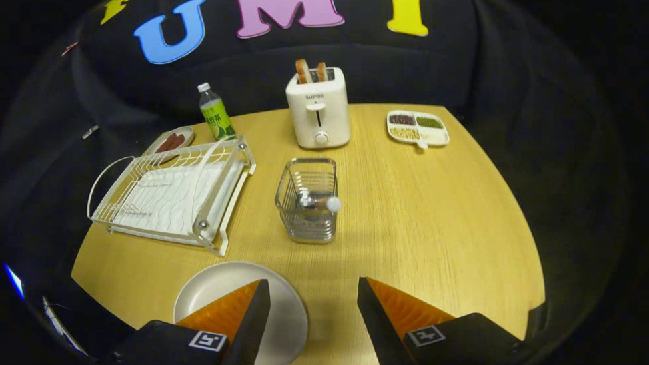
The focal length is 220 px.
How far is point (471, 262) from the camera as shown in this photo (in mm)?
243

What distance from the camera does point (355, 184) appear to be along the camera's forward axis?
0.39m

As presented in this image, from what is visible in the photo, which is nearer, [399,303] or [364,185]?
[399,303]

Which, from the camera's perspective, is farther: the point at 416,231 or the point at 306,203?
the point at 306,203

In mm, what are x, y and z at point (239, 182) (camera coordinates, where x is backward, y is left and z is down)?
(-405, 166, -1)

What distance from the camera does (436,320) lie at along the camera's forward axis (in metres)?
0.07

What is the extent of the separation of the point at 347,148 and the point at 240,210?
274 millimetres

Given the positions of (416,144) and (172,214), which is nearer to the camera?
(172,214)

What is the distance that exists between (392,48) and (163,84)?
87.0 centimetres

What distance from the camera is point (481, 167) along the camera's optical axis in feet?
1.29

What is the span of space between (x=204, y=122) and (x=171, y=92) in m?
0.23

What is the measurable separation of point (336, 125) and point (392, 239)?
0.28 metres

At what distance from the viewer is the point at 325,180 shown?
0.35 m

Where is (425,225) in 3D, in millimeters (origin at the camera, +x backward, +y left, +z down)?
(-306, -157, 73)

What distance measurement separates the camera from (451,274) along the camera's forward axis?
237 mm

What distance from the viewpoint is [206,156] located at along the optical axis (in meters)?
0.29

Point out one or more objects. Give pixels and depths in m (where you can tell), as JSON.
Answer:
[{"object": "white wire dish rack", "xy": [174, 195]}, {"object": "square wire basket", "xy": [308, 211]}, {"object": "pale wood-grain table", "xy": [447, 228], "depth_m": 0.296}]

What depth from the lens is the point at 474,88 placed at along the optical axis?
2.237 feet
